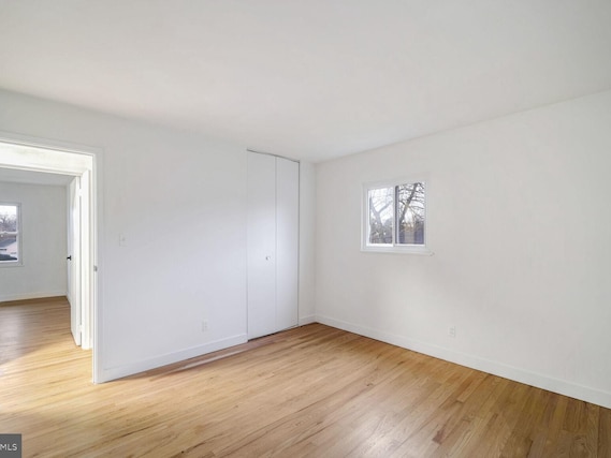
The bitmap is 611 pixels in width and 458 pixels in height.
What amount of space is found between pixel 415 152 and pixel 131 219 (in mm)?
3245

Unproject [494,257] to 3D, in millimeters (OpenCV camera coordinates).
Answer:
(1864, 286, 3084)

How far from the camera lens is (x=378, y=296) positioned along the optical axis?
158 inches

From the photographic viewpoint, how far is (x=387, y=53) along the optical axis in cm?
195

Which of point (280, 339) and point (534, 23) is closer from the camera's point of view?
point (534, 23)

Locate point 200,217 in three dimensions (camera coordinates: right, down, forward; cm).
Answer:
(-123, -14, 343)

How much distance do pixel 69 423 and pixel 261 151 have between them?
337 centimetres

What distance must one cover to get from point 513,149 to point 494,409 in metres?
2.29

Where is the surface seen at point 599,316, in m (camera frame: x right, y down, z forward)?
(2.37, 0.71, 2.56)

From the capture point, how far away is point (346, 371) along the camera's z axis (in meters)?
3.06

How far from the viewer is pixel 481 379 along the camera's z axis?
296cm

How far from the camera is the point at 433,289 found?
3495 millimetres

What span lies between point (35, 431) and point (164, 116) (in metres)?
2.69

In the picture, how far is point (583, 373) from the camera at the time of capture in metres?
2.62

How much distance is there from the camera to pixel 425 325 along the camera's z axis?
3.55 metres

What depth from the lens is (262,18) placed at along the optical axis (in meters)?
1.60

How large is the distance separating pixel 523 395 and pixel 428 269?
136 centimetres

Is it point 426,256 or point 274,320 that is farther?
point 274,320

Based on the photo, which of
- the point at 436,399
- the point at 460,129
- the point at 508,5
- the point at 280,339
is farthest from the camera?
the point at 280,339

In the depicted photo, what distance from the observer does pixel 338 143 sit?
3812 millimetres

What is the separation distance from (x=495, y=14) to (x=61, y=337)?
553 cm

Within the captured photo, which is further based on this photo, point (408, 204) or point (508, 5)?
point (408, 204)

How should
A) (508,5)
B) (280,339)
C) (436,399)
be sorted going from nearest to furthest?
(508,5), (436,399), (280,339)
